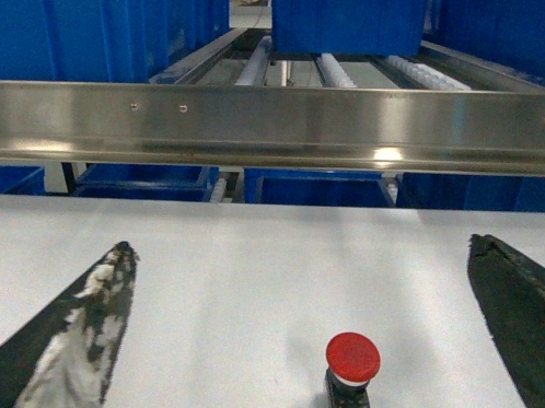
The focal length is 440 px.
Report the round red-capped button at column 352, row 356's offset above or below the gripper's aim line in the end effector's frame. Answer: down 8.3 in
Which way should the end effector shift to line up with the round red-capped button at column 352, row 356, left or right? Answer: right
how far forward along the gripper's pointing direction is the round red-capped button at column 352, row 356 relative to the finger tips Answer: 4.7 in
